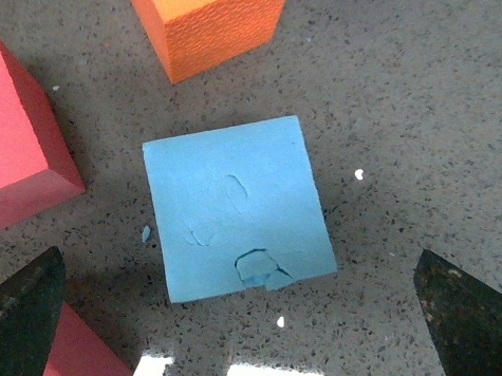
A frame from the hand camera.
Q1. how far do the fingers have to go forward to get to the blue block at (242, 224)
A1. approx. 0.040 m

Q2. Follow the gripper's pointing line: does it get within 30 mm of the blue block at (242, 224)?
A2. yes

